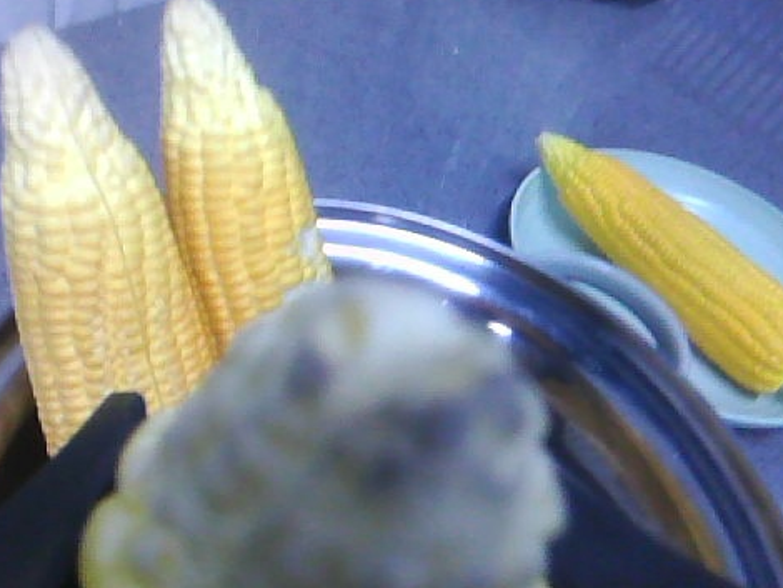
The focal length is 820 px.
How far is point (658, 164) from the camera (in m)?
0.528
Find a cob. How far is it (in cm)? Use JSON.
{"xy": [109, 317], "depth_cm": 20.1}
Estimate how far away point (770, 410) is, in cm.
41.7
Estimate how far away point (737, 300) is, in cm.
41.8
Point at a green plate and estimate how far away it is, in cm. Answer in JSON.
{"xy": [763, 234], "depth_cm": 50.5}
